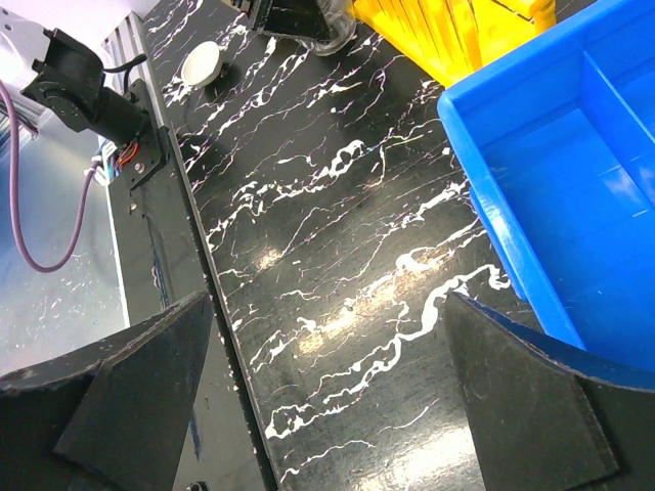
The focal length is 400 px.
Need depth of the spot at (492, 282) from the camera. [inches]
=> Approx. 11.4 in
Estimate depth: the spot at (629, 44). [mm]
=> Approx. 245 mm
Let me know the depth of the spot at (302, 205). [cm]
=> Approx. 39.7 cm
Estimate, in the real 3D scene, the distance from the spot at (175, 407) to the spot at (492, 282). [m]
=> Approx. 0.238 m
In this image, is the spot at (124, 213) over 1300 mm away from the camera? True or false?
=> False
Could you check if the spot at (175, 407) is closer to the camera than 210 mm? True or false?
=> True
